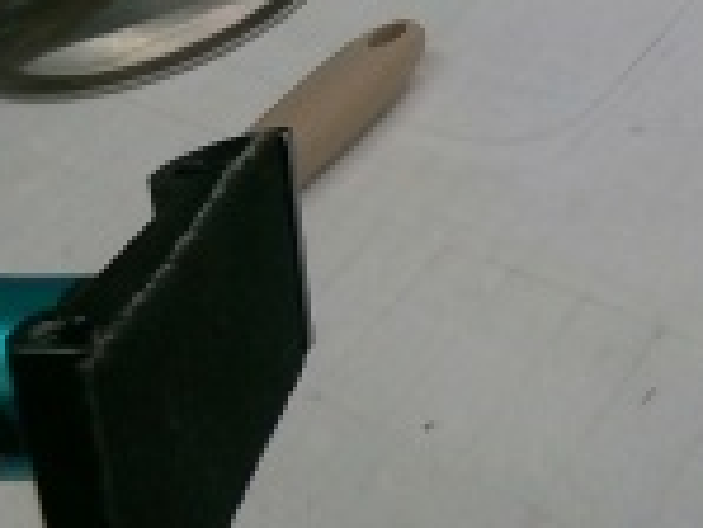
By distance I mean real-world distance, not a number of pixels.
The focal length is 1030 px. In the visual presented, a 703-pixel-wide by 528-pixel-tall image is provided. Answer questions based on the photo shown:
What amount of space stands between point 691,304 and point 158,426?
16.2cm

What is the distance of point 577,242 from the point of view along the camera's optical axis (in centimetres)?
23.7

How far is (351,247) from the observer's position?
25.9 cm

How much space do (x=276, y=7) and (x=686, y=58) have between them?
0.144m

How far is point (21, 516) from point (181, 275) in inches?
6.60

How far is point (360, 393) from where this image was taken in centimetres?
22.6

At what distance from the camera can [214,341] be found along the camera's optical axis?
86 mm

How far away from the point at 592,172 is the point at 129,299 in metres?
0.193

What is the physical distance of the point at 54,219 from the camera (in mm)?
303

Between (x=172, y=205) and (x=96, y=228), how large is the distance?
21.3cm

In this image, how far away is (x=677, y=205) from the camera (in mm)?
235

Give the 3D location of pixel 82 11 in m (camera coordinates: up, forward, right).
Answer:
(0.087, 0.370, -0.090)

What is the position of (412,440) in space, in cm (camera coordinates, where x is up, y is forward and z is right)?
(-3.5, 21.3, 1.3)

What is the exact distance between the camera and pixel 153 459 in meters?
0.076

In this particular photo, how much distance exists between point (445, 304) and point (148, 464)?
165 millimetres

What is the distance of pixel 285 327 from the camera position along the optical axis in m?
0.099

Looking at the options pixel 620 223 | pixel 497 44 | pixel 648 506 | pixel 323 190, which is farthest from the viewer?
pixel 497 44

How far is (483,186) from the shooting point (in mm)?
260

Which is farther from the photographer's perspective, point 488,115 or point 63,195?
point 63,195

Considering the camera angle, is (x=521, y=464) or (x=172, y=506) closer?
(x=172, y=506)

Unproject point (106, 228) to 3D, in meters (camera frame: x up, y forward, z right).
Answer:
(0.010, 0.293, -0.063)

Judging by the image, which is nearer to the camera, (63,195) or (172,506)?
(172,506)

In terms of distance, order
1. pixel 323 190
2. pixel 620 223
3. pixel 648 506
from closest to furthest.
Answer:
pixel 648 506, pixel 620 223, pixel 323 190
